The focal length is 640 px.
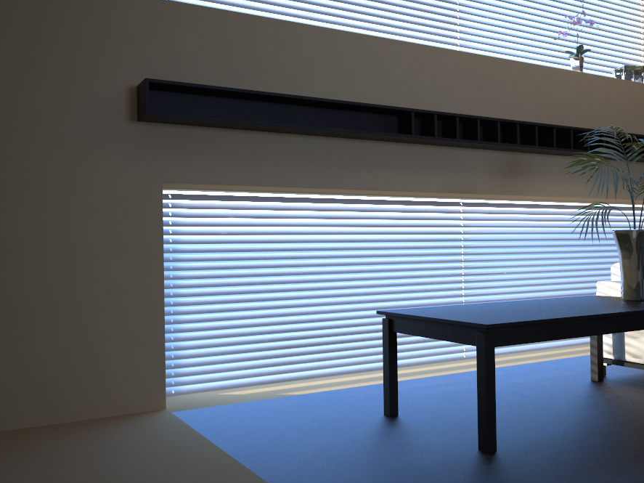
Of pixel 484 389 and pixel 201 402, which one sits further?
pixel 201 402

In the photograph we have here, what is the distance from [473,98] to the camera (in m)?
5.24

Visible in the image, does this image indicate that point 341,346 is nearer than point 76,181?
No

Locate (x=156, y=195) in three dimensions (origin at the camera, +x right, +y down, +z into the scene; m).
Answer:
(-1.02, -0.29, 3.94)

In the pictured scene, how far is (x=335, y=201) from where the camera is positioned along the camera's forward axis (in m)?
4.98

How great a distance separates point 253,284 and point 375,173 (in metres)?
1.20

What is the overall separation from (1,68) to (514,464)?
10.9 feet

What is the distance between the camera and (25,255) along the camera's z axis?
356cm

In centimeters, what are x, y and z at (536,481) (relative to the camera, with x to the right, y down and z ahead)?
(88, 98, 264)

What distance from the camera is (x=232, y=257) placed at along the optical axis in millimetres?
4553

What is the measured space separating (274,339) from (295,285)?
17.0 inches

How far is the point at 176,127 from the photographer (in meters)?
4.01

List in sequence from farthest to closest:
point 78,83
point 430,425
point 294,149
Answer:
point 294,149 → point 78,83 → point 430,425

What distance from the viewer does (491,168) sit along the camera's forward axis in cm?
533

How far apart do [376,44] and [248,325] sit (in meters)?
2.26

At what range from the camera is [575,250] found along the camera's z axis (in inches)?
249

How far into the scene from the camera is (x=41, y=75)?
143 inches

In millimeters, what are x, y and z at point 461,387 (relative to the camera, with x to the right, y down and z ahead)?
(960, 1006, 4448)

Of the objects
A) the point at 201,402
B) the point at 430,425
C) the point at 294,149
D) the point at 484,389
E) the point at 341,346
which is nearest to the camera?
the point at 484,389

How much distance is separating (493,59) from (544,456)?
3.48 meters

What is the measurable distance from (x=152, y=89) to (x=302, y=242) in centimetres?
158

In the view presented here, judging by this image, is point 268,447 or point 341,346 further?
point 341,346

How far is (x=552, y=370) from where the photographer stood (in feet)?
16.5
